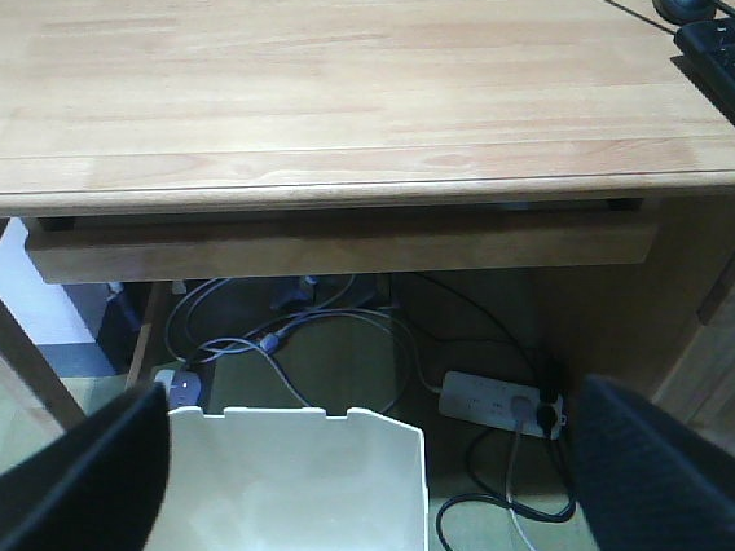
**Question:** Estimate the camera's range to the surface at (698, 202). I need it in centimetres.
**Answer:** approx. 63.2 cm

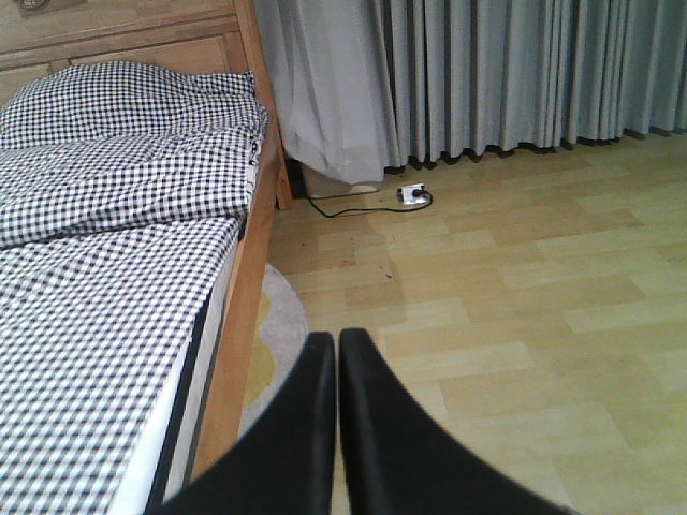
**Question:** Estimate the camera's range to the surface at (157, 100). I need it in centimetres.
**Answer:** approx. 183.6 cm

